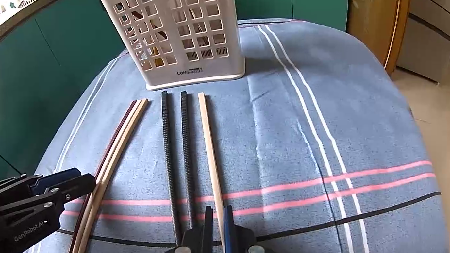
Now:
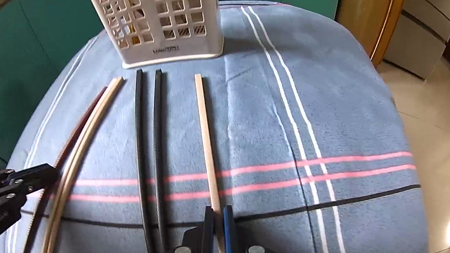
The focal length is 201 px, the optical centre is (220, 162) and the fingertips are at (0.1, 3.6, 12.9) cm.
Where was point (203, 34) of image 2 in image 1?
[225, 56]
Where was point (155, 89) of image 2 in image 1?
[181, 110]
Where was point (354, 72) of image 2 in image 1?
[371, 85]
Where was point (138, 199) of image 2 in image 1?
[170, 219]
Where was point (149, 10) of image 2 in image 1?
[171, 33]
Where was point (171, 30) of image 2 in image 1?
[194, 52]
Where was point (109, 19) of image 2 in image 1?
[132, 41]
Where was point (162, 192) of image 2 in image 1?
[195, 212]
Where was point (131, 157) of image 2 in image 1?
[162, 177]
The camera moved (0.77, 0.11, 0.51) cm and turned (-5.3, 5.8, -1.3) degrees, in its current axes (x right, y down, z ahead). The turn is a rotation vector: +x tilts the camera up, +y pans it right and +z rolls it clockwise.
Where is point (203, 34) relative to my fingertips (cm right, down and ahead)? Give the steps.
Match in image 1: (225, 56)
Lens distortion: too large to triangulate
Estimated depth ≈ 19.0 cm
Right of the camera ≈ -1.9 cm
Down from the camera ≈ -14.2 cm
From the fingertips = (right, down, depth) − fingertips = (-1.9, -14.2, 19.0) − (0.1, 3.6, 12.9) = (-2.0, -17.8, 6.1) cm
Would the fingertips close on that exact spot? no
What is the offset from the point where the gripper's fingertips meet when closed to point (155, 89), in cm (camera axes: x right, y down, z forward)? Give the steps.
Match in image 1: (181, 110)
Lens distortion: small
Without the rotation = (181, 110) rotated by (5.3, -5.8, 1.3) degrees = (159, 87)
Shift in x = 159 − 155 = 4 px, too small to triangulate
Estimated depth ≈ 19.7 cm
Right of the camera ≈ -7.0 cm
Down from the camera ≈ -7.9 cm
From the fingertips = (right, down, depth) − fingertips = (-7.0, -7.9, 19.7) − (0.1, 3.6, 12.9) = (-7.1, -11.5, 6.8) cm
Would the fingertips close on that exact spot? no
